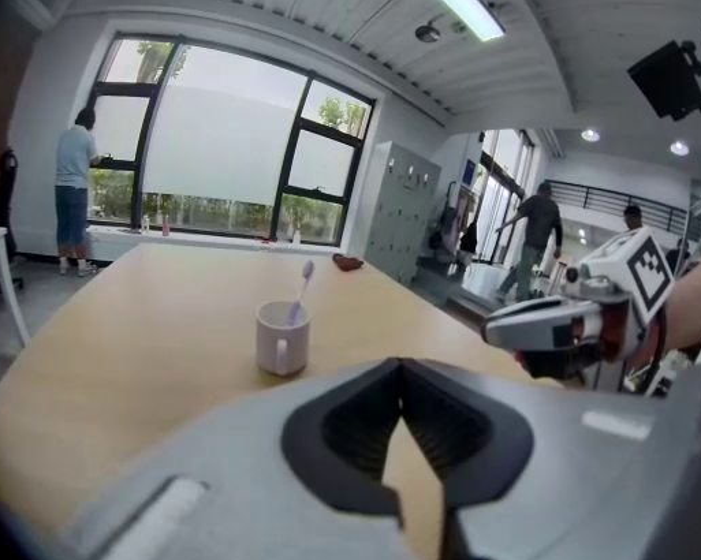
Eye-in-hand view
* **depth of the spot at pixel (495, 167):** 3.52 metres
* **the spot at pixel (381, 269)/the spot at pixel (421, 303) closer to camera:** the spot at pixel (421, 303)
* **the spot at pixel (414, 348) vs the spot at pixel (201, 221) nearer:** the spot at pixel (414, 348)
